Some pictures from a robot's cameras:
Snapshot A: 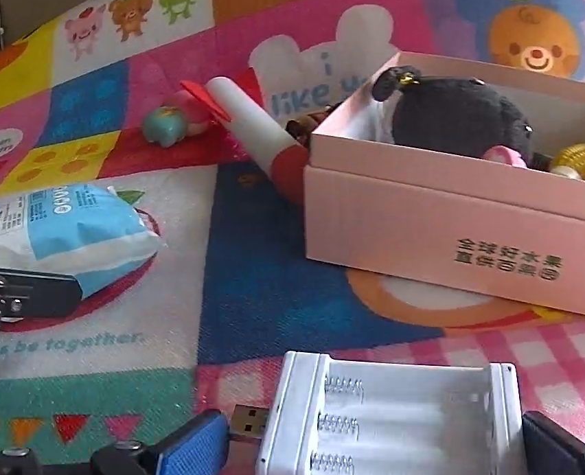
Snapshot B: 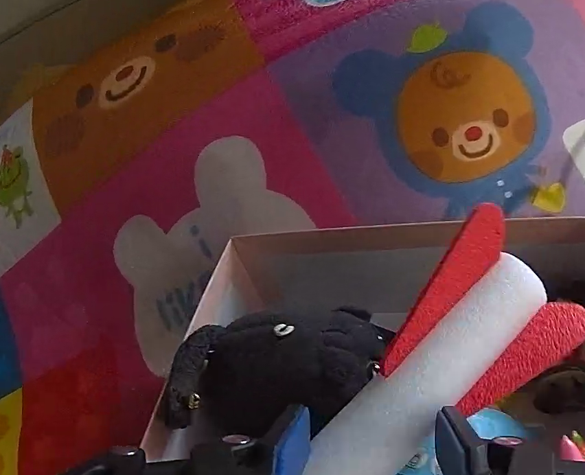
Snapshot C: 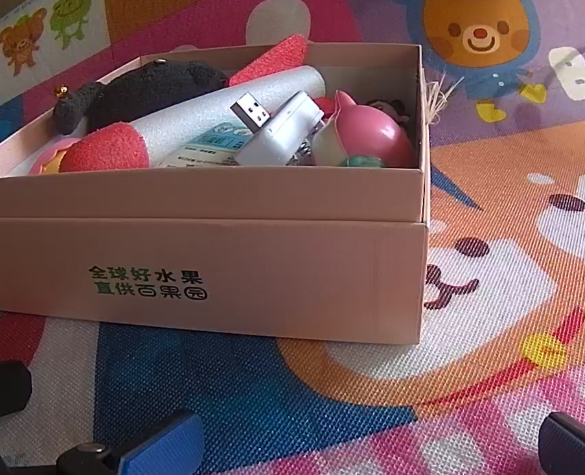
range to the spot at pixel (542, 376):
0.161 m
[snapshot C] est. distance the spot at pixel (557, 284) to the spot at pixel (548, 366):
0.053 m
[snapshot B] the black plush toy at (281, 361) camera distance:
0.208 m
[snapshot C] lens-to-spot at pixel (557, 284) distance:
0.204 m
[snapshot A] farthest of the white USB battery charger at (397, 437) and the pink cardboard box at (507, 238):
The pink cardboard box
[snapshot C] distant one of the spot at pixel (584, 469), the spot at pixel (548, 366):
The spot at pixel (548, 366)
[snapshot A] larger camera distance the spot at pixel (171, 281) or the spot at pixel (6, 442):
The spot at pixel (171, 281)
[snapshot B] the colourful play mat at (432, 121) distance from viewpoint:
0.299 m
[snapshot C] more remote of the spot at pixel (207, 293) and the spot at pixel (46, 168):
The spot at pixel (46, 168)
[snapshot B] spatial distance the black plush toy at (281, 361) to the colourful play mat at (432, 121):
0.177 m
